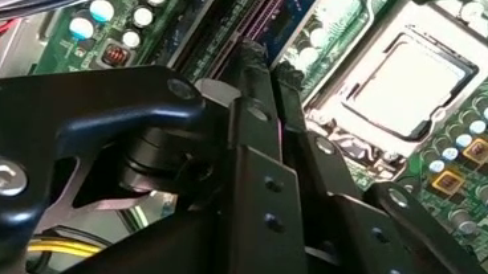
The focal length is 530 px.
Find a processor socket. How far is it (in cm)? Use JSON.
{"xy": [413, 70], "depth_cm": 18.6}
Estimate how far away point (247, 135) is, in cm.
11.1
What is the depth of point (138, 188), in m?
0.113
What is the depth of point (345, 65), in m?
0.187
